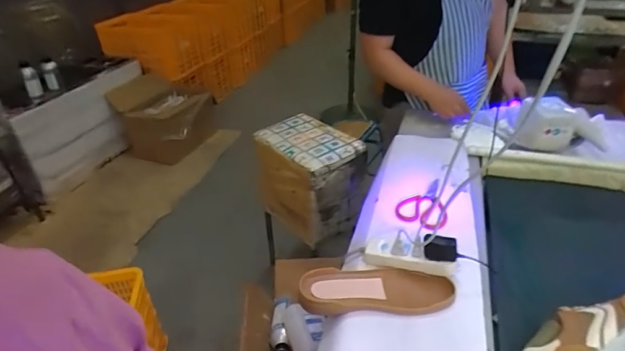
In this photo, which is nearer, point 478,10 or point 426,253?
point 426,253

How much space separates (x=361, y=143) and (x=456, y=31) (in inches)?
18.24

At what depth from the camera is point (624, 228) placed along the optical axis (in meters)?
0.965

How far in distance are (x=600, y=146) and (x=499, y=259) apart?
1.707ft

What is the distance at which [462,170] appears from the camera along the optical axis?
41.13 inches

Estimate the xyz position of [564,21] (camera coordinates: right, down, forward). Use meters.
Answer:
(1.217, -0.742, 1.909)

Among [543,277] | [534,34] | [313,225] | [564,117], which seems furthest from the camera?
[534,34]

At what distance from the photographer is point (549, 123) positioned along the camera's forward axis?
3.432ft

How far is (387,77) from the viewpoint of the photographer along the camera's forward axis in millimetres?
1446

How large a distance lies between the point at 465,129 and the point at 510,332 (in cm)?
62.0

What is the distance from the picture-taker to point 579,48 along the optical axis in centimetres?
235.8

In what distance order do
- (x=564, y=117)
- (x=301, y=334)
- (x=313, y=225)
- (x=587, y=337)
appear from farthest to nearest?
(x=313, y=225) > (x=301, y=334) > (x=564, y=117) > (x=587, y=337)

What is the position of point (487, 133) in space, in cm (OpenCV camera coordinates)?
(47.8, -11.6, 108.2)

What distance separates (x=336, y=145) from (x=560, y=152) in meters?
0.666

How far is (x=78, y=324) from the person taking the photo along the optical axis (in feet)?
0.749

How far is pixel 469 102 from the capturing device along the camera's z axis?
4.629ft

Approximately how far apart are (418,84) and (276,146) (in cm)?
55.7

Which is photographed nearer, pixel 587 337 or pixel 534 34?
pixel 587 337

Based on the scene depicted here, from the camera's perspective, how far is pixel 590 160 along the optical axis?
102.6 cm

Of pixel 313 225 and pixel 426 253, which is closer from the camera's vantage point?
pixel 426 253

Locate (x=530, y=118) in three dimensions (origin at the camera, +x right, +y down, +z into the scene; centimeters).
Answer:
(58.4, -15.3, 105.8)

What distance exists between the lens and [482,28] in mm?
1293

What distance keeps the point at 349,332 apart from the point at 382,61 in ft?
3.215
